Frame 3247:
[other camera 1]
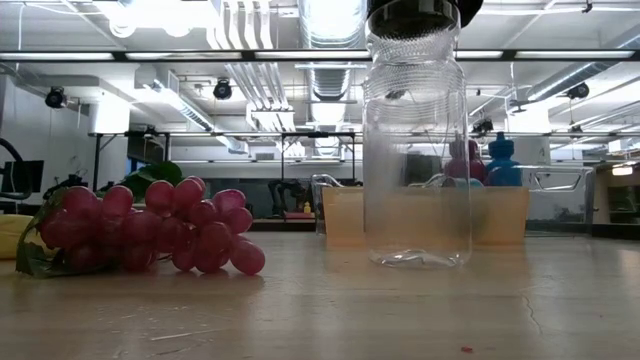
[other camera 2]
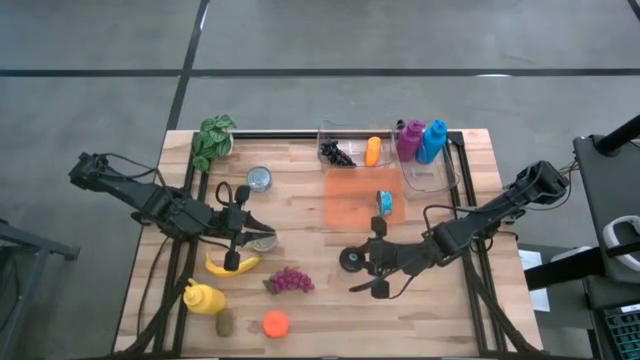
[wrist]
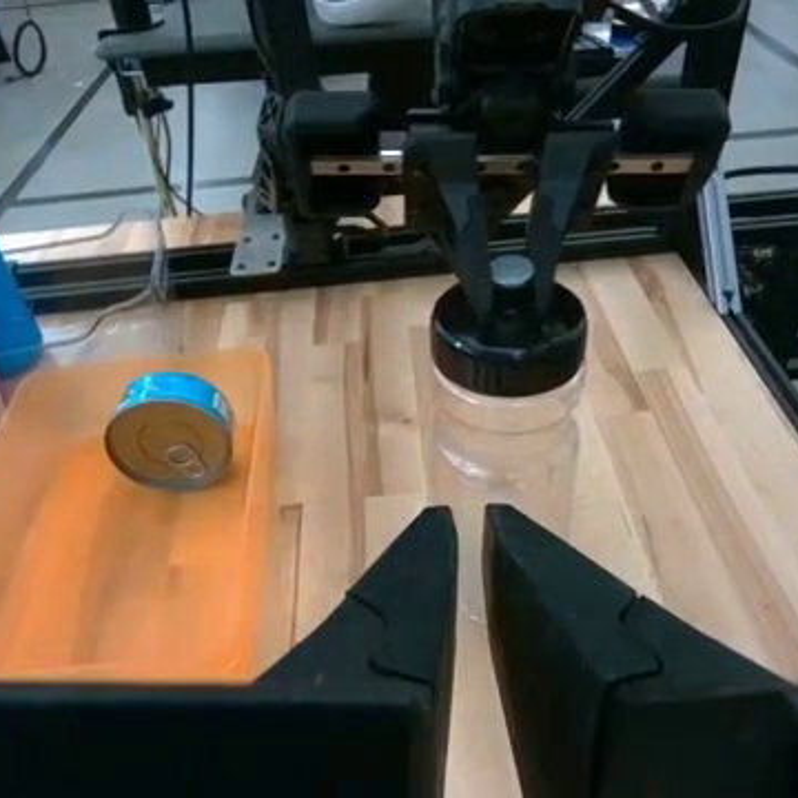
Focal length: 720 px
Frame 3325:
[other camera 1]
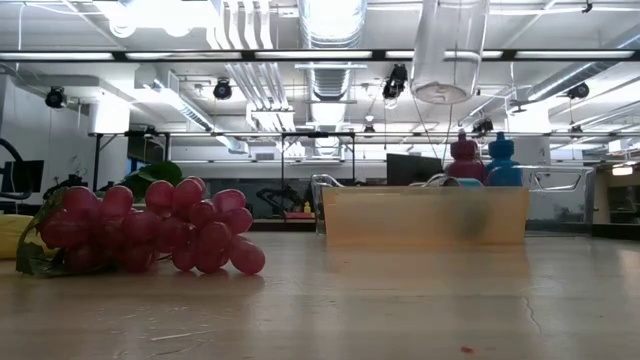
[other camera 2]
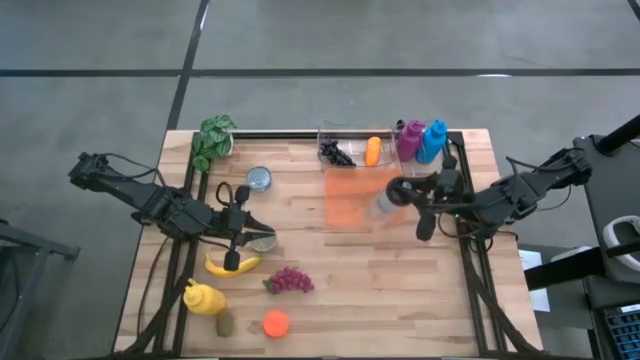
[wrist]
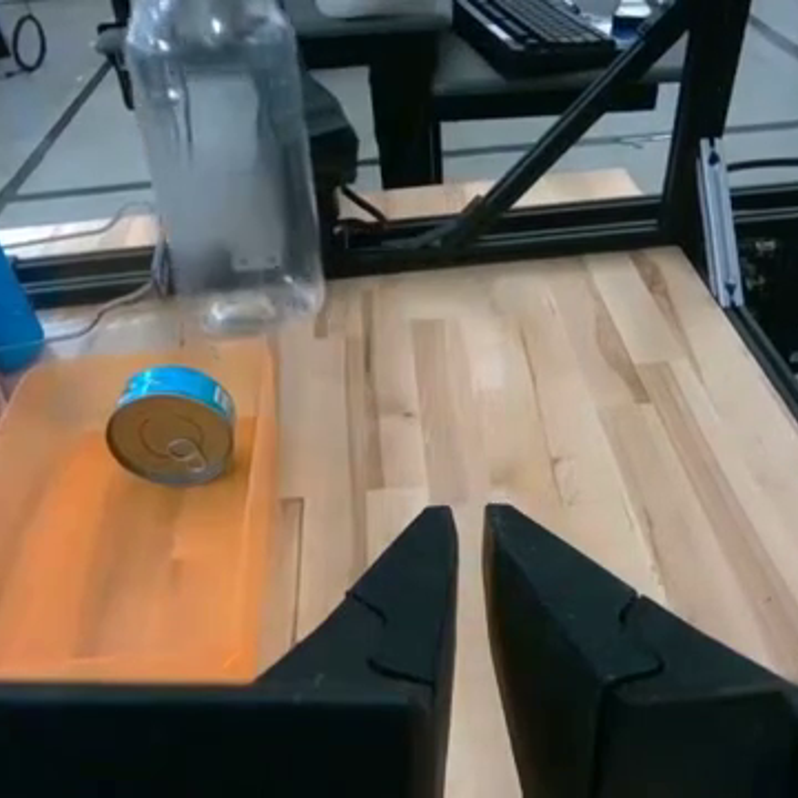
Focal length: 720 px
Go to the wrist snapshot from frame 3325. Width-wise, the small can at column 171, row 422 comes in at 83 mm.
